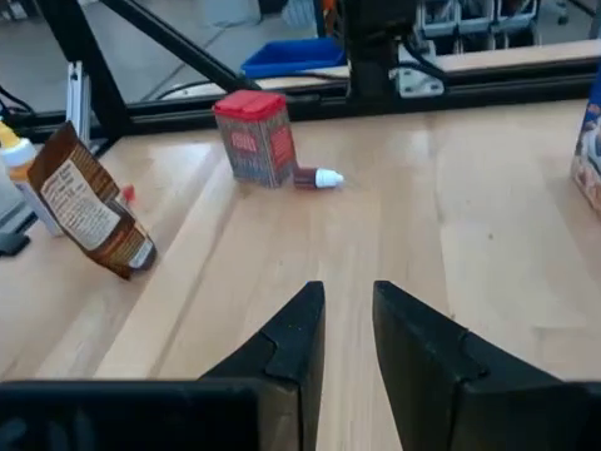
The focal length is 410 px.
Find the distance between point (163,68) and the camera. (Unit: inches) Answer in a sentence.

Seen from the camera, point (163,68) lies at a depth of 129.7 in.

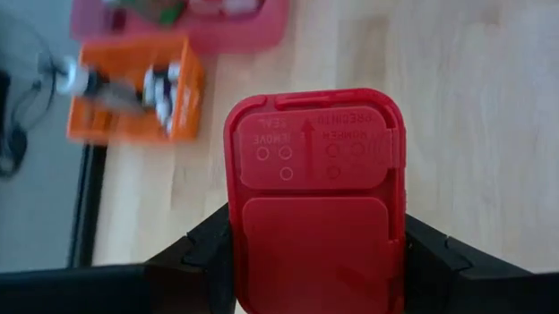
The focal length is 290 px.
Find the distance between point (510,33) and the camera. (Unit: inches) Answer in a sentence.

Seen from the camera, point (510,33) lies at a depth of 9.7 in.

